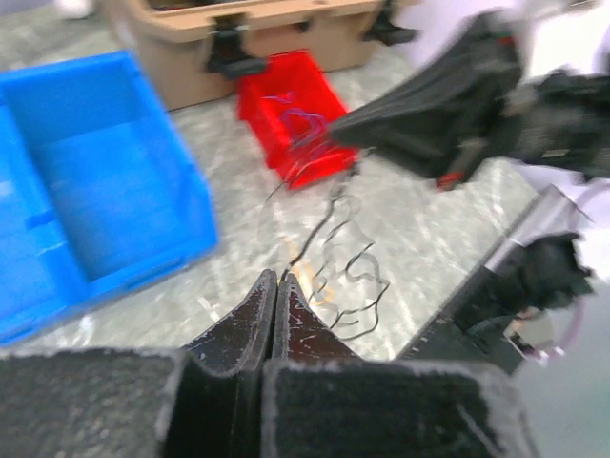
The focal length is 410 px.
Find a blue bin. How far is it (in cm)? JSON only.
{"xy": [22, 260], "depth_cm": 44.3}
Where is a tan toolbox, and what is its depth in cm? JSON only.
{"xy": [199, 45], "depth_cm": 47.4}
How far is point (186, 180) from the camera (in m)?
0.443
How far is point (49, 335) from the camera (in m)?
0.424
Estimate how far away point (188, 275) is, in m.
0.494
